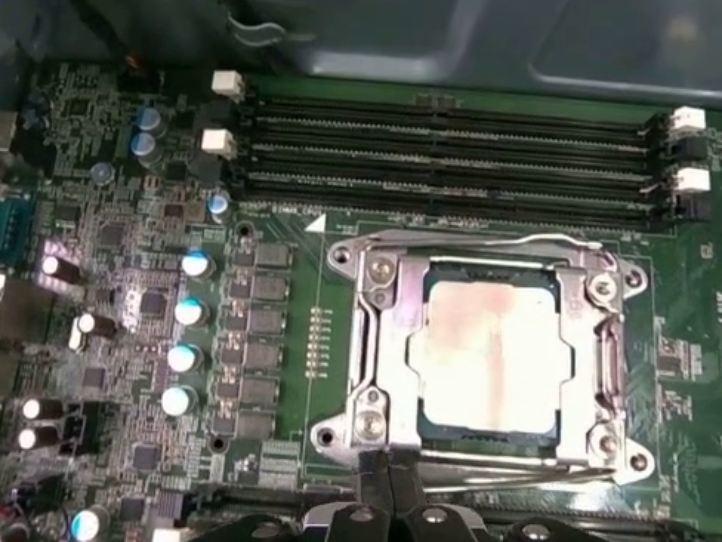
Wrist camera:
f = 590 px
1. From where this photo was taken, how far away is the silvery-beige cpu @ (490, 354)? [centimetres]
17.7 cm
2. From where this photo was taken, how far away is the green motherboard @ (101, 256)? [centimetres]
18.8 cm
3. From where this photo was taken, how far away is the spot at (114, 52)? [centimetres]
17.9 cm
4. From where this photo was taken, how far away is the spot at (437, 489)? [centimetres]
17.5 cm
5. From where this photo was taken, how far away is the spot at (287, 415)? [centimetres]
18.0 cm
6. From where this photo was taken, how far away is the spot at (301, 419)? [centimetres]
18.0 cm
